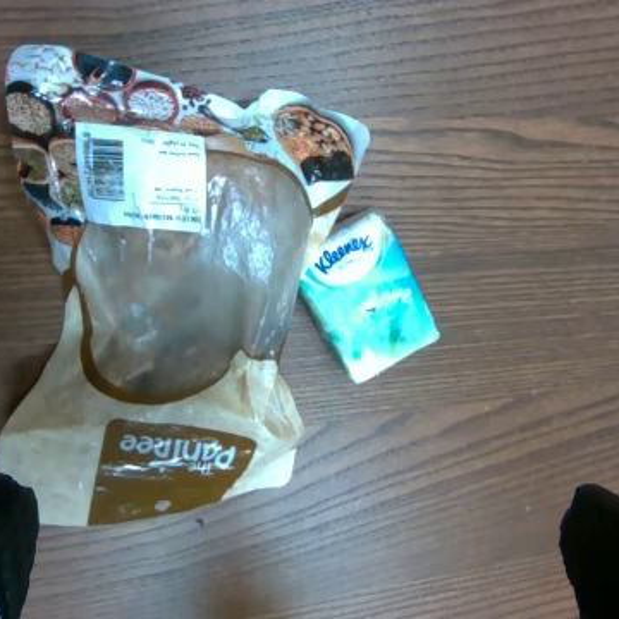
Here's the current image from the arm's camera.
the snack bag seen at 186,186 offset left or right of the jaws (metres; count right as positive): -0.04
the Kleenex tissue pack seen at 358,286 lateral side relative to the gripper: right
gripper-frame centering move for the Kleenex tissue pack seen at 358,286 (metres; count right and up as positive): (0.03, -0.04)
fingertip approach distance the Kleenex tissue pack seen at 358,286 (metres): 0.18
